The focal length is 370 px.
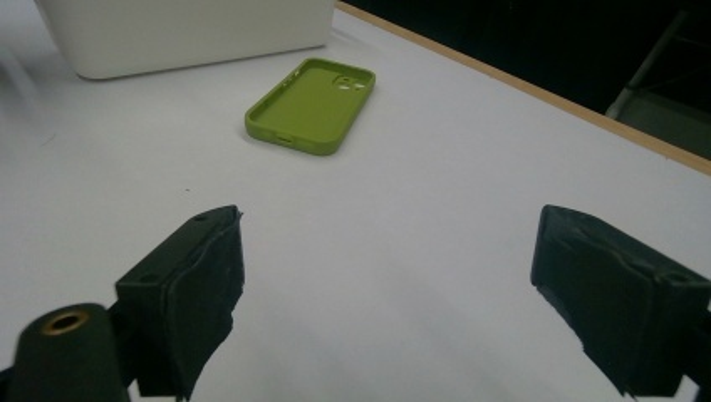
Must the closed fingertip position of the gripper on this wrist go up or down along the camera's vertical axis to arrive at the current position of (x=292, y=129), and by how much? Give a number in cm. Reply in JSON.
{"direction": "up", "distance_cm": 6.3}

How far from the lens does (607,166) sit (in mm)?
323

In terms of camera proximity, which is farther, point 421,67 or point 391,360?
point 421,67

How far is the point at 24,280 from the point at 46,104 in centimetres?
17.0

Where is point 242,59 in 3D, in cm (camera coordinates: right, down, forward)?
(-11.8, -14.9, 38.2)

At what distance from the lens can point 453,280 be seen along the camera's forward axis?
0.203 m

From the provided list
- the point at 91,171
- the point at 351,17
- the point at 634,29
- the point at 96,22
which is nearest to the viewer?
the point at 91,171

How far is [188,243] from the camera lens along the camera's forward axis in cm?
7.5

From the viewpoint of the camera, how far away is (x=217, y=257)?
78mm

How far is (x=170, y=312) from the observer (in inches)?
2.41

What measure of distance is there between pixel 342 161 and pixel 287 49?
207 mm

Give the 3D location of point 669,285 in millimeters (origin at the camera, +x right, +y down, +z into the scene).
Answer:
(53, 14, 61)

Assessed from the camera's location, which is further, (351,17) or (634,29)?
(634,29)

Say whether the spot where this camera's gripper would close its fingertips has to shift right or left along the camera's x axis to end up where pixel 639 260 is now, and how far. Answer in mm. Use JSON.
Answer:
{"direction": "right", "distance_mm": 44}

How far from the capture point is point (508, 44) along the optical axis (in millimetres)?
1580

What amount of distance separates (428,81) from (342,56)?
0.105 metres

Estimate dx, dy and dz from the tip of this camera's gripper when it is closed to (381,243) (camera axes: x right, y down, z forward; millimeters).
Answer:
(7, 19, 104)

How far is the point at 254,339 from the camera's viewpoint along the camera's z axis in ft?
0.530

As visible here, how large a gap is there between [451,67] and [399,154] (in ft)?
0.745

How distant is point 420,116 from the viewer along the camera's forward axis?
13.57 inches

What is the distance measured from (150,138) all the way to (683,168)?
18.27 inches

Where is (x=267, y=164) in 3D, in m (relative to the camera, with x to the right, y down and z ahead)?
(-0.061, -0.025, 0.255)

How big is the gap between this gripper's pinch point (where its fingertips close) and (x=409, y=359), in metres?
0.086

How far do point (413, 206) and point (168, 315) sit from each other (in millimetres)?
198

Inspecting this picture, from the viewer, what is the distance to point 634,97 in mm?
1421

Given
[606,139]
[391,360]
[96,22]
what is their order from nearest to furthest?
[391,360], [96,22], [606,139]
